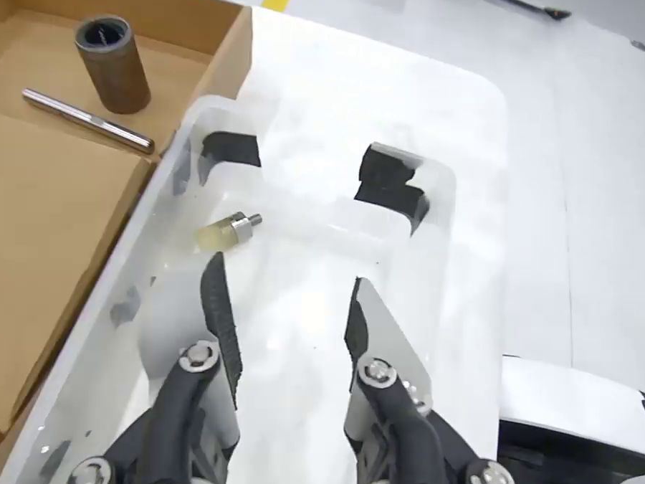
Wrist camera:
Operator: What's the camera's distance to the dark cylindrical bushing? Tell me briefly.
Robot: From where the picture was taken, the dark cylindrical bushing is about 0.312 m away.
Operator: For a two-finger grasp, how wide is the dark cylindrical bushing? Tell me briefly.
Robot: A gripper closing on the dark cylindrical bushing needs an opening of about 0.049 m.
